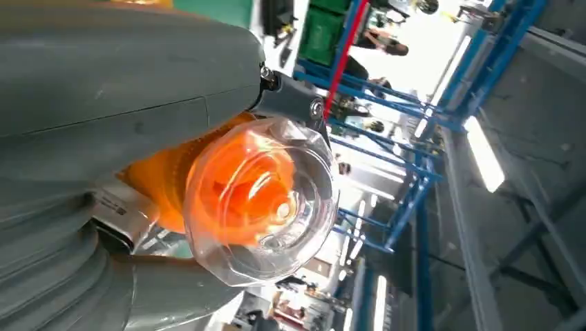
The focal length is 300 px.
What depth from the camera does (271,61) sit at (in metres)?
1.04
